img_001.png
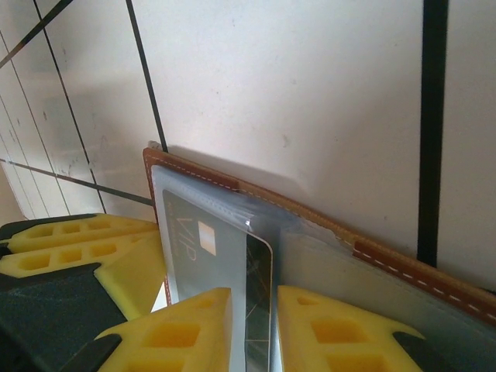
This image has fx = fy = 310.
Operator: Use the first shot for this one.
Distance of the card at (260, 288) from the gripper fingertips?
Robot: 4 millimeters in a straight line.
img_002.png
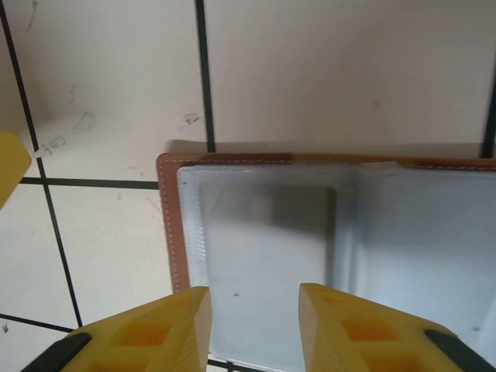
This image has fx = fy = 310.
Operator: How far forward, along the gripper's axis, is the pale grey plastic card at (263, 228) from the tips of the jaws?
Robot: I'd say 36 millimeters.
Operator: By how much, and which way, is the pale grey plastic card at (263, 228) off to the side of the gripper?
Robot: Best guess: 4 millimeters right.
